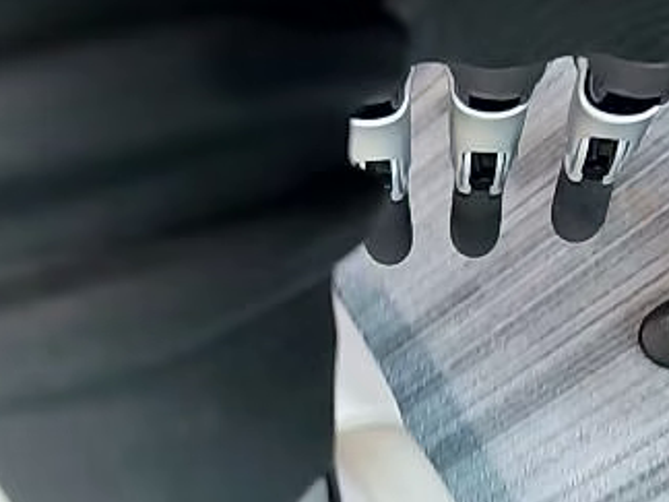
The camera sees the spot at (188, 476) at a depth of 7 centimeters.
Measured from the camera, the spot at (663, 170) is 53 centimeters away.
The spot at (521, 27) appears at a camera distance of 8 centimeters.
The distance from the camera to the spot at (424, 284) is 62 centimeters.
Straight-line distance, the spot at (188, 476) to the spot at (521, 27): 7 centimeters.
Between the spot at (614, 135) and the spot at (473, 408), the object deeper in the scene is the spot at (473, 408).
The camera sees the spot at (525, 81) at a depth of 13 centimeters.
From the spot at (473, 408) to the spot at (614, 135) it is 49 centimeters.
